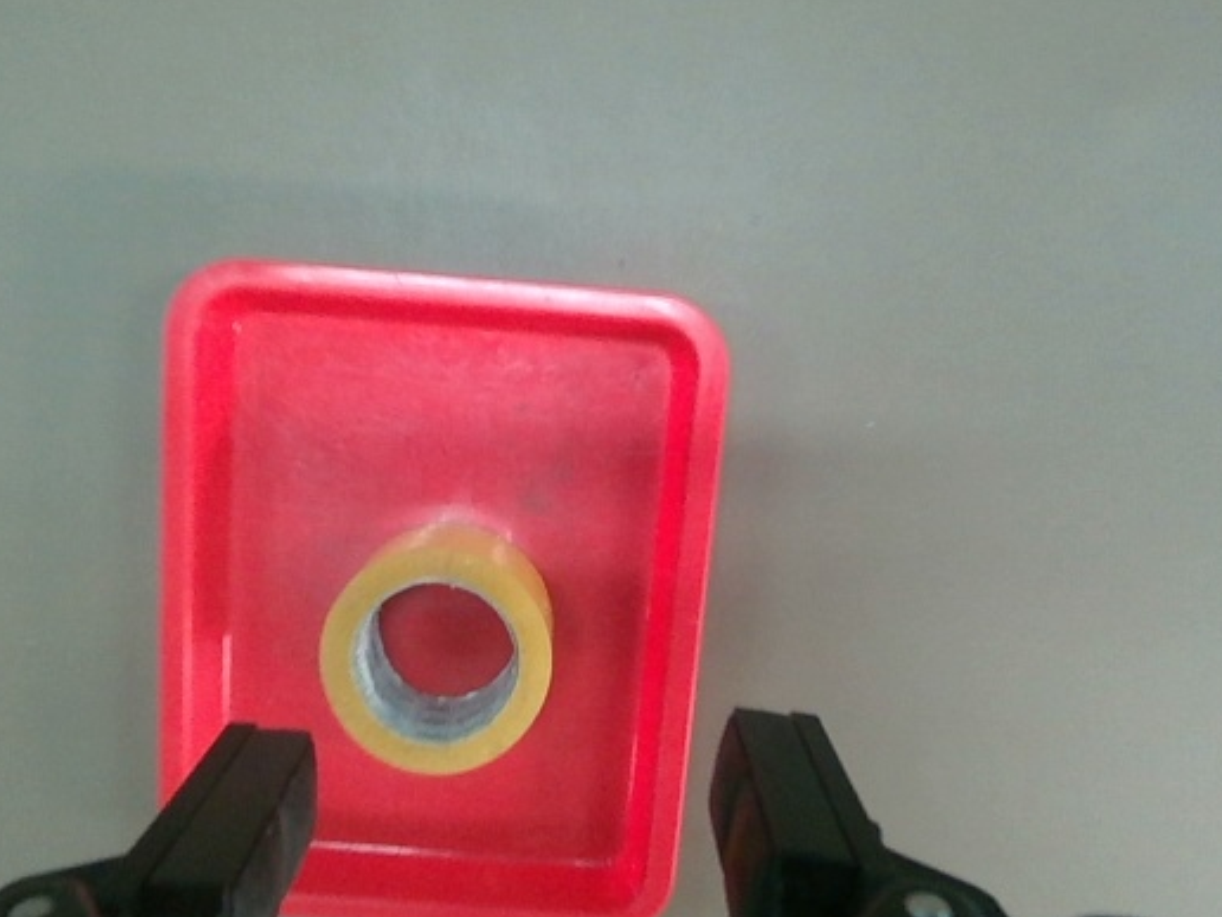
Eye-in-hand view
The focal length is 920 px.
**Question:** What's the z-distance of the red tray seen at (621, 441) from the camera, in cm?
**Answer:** 46.6 cm

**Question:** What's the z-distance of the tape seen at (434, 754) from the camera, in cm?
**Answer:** 44.4 cm

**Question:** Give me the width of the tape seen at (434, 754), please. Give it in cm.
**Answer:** 10.9 cm

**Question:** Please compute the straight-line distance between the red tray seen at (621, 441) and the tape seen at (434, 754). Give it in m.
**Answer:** 0.179 m

